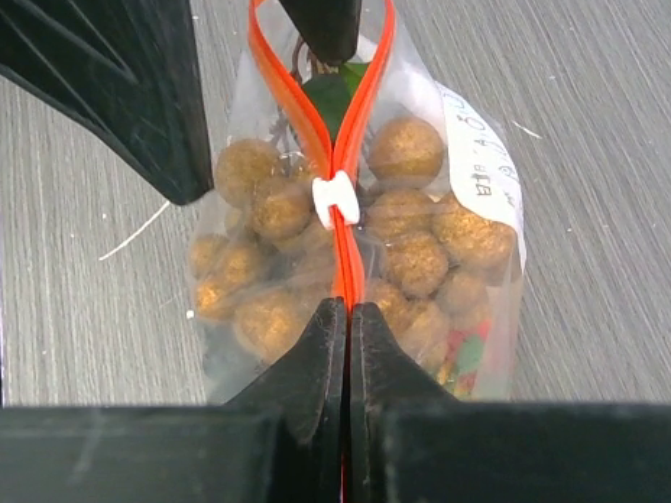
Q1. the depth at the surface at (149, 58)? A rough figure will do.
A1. The surface at (149, 58) sits about 12 cm away.

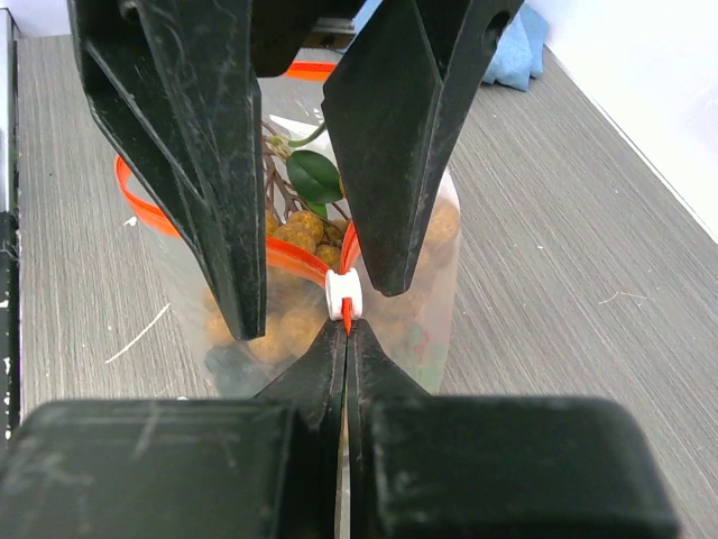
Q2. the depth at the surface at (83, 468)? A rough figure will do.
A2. The surface at (83, 468) sits about 3 cm away.

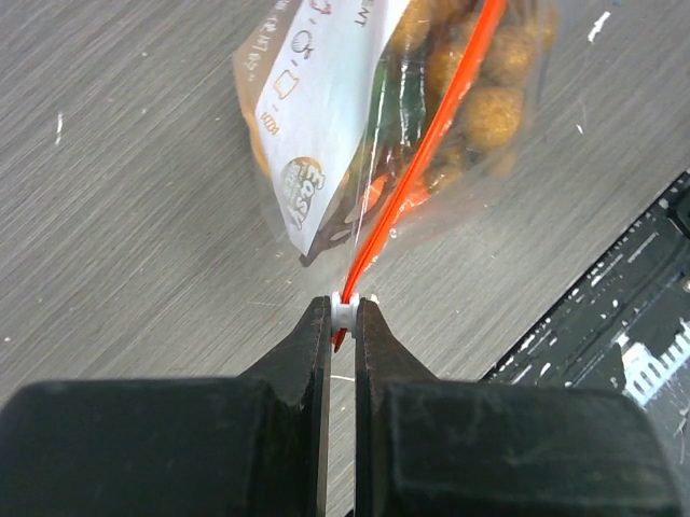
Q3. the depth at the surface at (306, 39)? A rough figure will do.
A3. The surface at (306, 39) sits about 16 cm away.

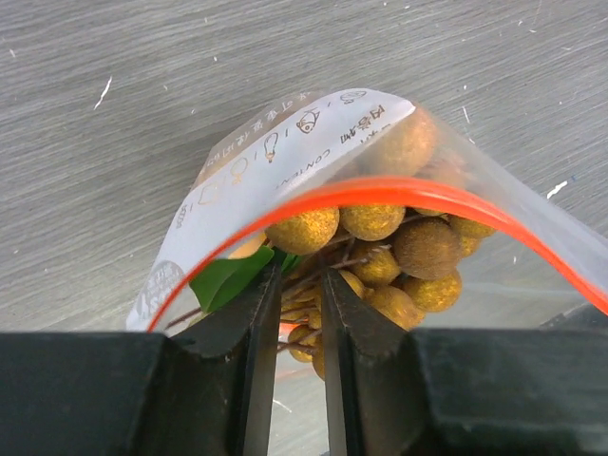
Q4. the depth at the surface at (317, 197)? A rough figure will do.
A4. The surface at (317, 197) sits about 11 cm away.

